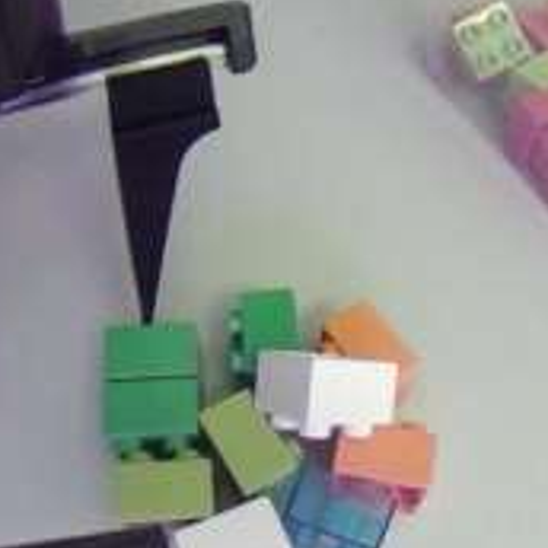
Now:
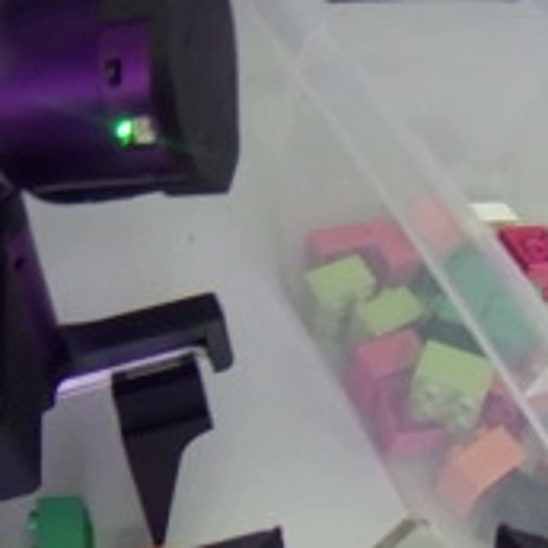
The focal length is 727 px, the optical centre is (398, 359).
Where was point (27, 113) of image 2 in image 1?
out of view
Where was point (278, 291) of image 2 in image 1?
[418, 75]
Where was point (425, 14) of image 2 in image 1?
out of view
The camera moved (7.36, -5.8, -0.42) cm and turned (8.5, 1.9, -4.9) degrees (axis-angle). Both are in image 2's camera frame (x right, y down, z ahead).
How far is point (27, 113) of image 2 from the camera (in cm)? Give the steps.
Match in image 1: out of view, so can't triangulate
Depth: about 14.2 cm
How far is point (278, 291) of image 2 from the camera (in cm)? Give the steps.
Match in image 1: (418, 75)
Lens distortion: too large to triangulate
Depth: about 38.9 cm
